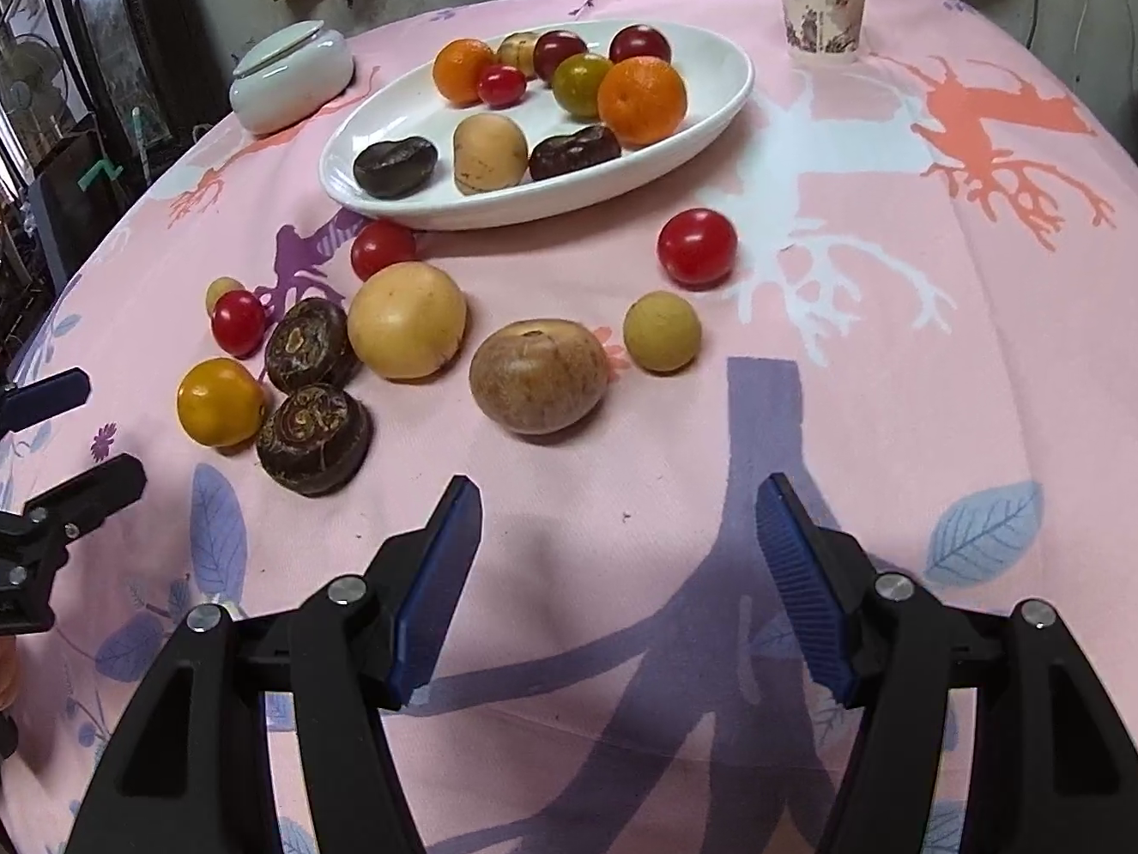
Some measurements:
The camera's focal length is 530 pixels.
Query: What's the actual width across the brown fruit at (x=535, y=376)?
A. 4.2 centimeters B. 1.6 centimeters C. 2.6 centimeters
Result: A
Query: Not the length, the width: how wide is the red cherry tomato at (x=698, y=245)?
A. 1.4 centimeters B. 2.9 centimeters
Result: B
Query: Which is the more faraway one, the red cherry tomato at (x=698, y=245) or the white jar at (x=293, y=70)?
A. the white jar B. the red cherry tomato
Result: A
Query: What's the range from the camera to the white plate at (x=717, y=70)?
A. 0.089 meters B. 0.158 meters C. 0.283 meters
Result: C
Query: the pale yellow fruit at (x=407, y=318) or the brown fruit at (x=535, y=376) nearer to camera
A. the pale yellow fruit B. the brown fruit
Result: B
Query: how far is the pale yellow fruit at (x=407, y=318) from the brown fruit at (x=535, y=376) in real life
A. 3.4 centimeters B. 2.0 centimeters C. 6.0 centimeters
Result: C
